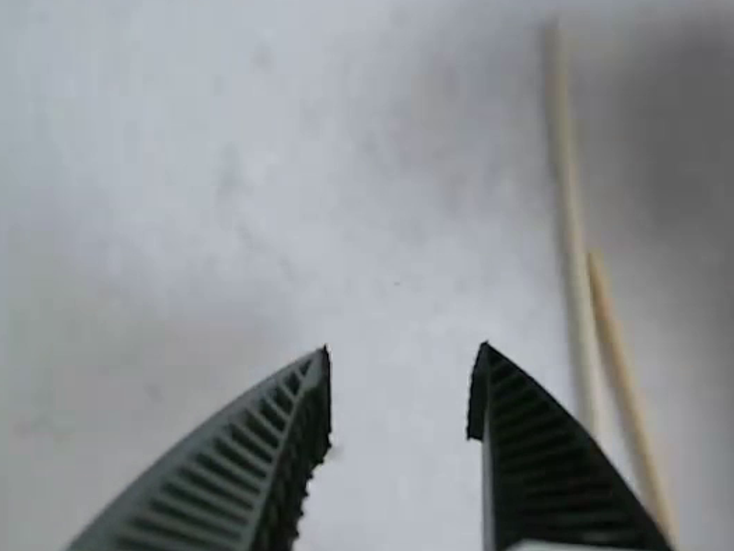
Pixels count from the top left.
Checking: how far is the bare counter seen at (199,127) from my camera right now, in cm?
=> 21.7
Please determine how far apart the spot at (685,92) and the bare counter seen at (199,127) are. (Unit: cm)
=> 15.9
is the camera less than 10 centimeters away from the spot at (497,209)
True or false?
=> False
